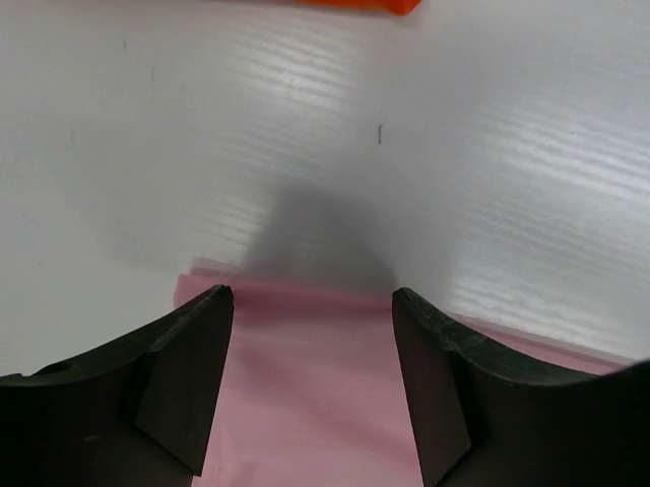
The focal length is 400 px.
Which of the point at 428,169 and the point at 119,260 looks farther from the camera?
the point at 119,260

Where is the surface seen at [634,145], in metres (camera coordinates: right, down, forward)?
(0.094, -0.032, 0.120)

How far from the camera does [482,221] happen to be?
0.135 metres

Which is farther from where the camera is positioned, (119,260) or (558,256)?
(119,260)

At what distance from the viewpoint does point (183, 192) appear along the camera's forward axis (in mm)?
148

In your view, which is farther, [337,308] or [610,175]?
[337,308]

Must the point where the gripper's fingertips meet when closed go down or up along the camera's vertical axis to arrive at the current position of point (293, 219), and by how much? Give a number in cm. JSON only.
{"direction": "up", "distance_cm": 2.7}

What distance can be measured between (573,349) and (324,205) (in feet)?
0.350

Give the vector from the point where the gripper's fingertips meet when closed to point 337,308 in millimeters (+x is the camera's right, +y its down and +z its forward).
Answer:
(10, 7, 6)

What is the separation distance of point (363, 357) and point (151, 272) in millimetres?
93

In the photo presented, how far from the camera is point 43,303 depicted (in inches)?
6.95

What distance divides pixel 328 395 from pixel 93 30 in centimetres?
16.2

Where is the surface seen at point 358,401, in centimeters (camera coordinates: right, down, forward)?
(1.3, 6.5, 16.9)

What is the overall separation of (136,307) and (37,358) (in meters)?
0.067

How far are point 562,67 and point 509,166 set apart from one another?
31mm

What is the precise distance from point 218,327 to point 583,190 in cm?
12.7

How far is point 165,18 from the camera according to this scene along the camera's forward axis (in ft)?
0.417

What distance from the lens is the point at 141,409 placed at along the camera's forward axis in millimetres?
78

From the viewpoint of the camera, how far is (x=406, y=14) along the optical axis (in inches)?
4.40

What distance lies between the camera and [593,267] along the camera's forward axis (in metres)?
0.135

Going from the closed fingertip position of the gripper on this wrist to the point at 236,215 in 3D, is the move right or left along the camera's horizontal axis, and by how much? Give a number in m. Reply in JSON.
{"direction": "left", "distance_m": 0.028}

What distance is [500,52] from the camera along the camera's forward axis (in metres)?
0.117

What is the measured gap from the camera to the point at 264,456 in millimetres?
188

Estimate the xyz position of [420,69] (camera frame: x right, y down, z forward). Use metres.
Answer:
(0.029, -0.055, 0.122)

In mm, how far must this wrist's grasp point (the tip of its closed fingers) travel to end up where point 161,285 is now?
64
